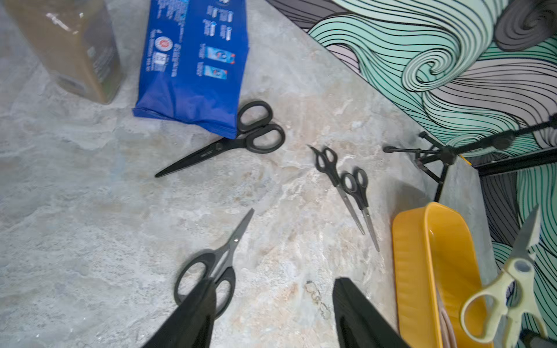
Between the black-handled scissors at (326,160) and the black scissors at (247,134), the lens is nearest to the black scissors.
